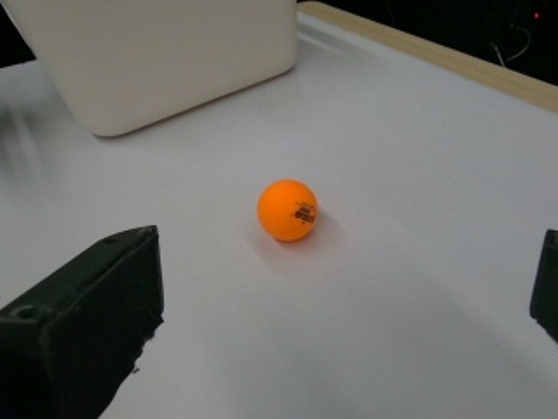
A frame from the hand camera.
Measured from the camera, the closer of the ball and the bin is the ball.
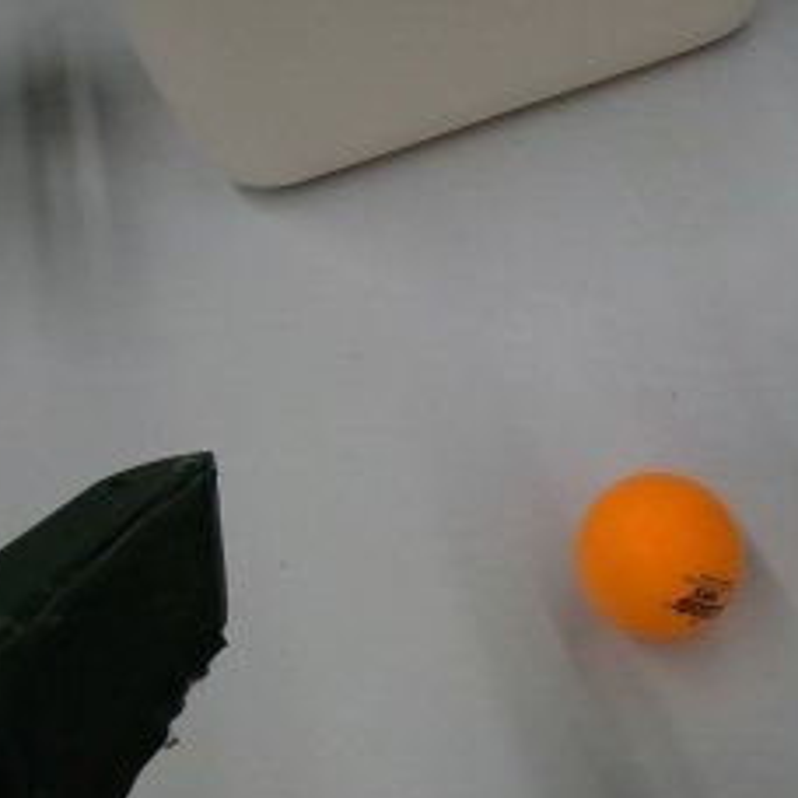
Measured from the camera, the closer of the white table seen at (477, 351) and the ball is the ball.
